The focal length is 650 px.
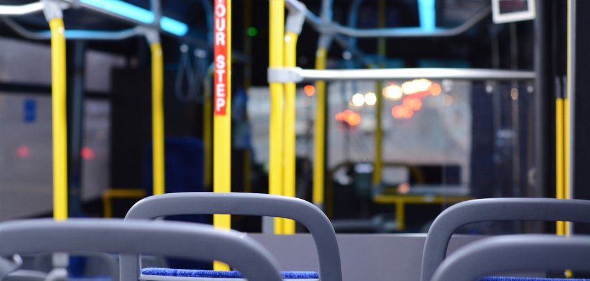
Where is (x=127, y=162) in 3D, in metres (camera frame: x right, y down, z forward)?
(-1.21, 0.16, 4.68)

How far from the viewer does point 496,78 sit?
1908 millimetres

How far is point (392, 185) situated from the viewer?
4961 millimetres

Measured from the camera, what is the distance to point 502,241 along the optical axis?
55 cm

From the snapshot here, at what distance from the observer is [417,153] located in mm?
4895

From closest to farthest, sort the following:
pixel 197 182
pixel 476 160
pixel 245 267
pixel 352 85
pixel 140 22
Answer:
1. pixel 245 267
2. pixel 140 22
3. pixel 476 160
4. pixel 197 182
5. pixel 352 85

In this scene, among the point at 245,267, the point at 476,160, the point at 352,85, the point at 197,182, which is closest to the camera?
the point at 245,267

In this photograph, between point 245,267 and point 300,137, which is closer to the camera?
point 245,267

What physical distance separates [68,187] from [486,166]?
250 centimetres

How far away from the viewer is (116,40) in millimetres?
4590

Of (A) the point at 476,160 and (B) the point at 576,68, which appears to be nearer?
(B) the point at 576,68

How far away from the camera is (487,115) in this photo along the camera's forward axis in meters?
3.17

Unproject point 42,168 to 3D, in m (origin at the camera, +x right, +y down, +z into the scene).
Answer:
(-1.52, 0.17, 3.91)

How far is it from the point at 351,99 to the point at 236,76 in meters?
0.86

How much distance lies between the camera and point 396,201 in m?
4.64

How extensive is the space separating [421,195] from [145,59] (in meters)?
2.22

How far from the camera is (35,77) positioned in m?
3.87

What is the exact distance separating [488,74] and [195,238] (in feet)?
5.01

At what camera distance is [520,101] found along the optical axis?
2.70 meters

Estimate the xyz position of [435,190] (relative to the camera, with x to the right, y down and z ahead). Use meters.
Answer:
(1.03, 0.36, 4.76)

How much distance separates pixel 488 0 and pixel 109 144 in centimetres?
278

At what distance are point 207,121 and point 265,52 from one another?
0.68 m

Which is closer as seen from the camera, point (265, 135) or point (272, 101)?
point (272, 101)
